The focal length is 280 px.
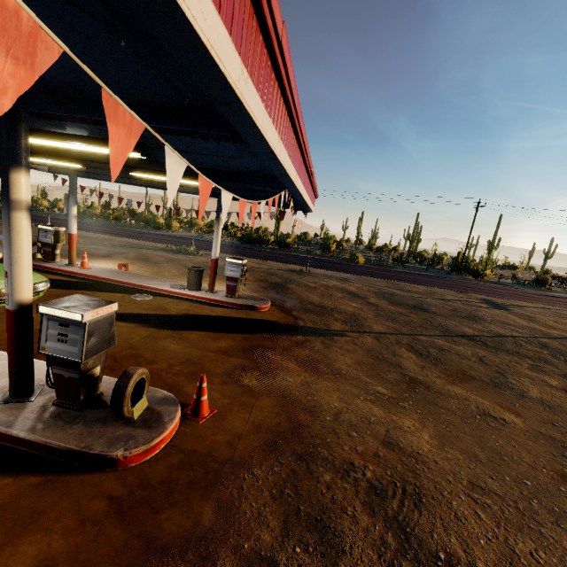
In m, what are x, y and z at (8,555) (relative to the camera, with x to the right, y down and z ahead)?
(-2.46, 2.43, 2.54)

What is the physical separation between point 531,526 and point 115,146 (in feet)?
19.3

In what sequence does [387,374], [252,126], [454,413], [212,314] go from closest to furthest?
[252,126]
[454,413]
[387,374]
[212,314]

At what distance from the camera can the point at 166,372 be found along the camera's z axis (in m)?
5.73

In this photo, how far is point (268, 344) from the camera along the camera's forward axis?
7.86 m

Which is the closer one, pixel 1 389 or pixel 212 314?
pixel 1 389

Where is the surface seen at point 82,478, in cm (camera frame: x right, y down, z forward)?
(-235, 229, 332)

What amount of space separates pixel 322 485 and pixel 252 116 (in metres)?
4.31

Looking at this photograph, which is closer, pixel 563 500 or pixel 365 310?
pixel 563 500

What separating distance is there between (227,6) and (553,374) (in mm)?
11532

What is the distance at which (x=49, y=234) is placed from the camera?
38.4ft

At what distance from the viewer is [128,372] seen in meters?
3.97

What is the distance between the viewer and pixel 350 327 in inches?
402

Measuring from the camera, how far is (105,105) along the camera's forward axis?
129 centimetres

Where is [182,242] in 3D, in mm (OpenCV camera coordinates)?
(-9239, -3785, 26047)

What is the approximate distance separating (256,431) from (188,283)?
25.4ft

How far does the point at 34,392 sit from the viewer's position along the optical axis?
14.0 feet

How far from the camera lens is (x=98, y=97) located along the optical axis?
124 inches

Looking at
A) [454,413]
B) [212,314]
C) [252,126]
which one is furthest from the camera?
[212,314]

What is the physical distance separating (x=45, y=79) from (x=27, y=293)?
8.75 feet

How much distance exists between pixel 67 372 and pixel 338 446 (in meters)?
4.13

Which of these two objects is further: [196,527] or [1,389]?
[1,389]

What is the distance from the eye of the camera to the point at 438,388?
6.75 meters
